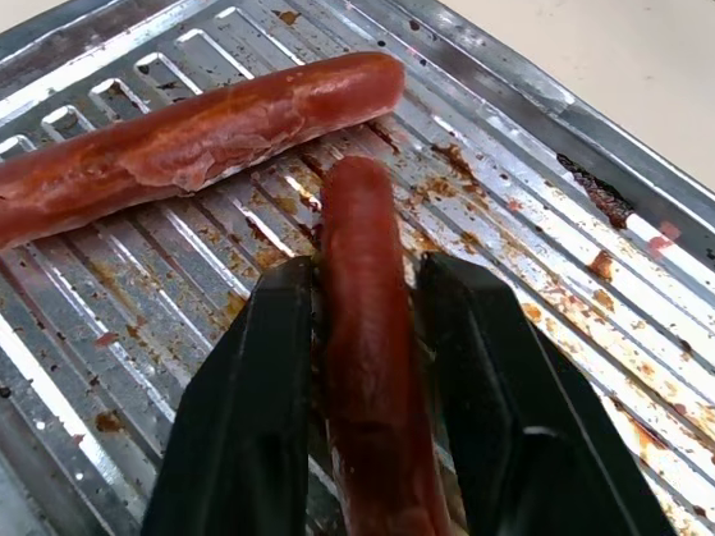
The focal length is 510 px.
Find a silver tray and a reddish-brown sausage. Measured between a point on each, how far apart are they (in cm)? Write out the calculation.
Silver tray: at (609, 333), depth ≈ 11.1 cm
Reddish-brown sausage: at (360, 242), depth ≈ 9.4 cm
Difference in the image plane ≈ 5.9 cm
Depth difference = 11.1 - 9.4 = 1.7 cm
Total distance = √(difference in the image plane² + depth difference²) = √(5.9² + 1.7²) = 6.1 cm
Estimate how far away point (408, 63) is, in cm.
14.1
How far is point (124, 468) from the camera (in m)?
0.092
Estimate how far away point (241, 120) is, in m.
0.108
